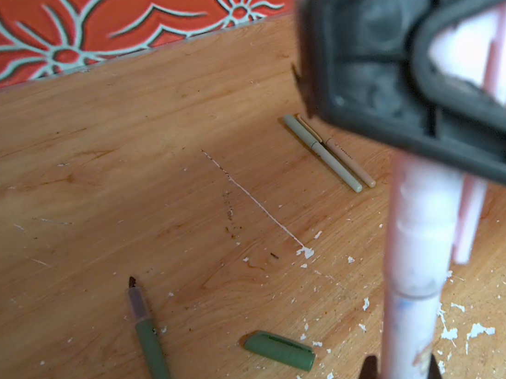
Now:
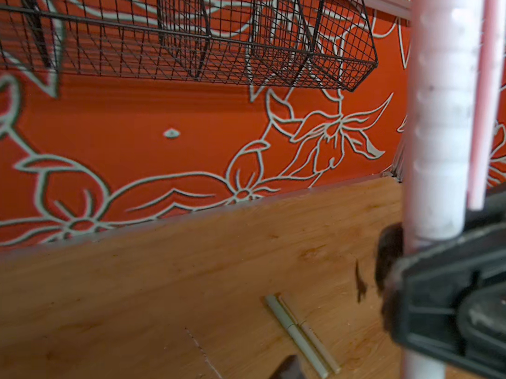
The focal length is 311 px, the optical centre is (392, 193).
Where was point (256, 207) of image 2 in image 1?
[258, 26]
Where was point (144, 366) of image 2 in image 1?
[167, 186]
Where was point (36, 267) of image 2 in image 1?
[31, 100]
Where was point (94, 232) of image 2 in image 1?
[84, 65]
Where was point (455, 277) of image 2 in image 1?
moved
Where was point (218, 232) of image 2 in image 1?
[218, 55]
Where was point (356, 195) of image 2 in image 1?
hidden
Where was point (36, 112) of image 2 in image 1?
out of view
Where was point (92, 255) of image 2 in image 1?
[86, 86]
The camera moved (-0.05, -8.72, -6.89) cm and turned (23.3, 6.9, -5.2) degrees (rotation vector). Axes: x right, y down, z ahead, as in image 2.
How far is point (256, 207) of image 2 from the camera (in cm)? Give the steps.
Match in image 1: (258, 26)
Lens distortion: small, but non-square pixels can throw off triangulation
Depth by eye ≈ 60.4 cm
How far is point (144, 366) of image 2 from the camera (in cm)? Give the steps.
Match in image 1: (167, 186)
Lens distortion: small, but non-square pixels can throw off triangulation
Depth by eye ≈ 34.5 cm
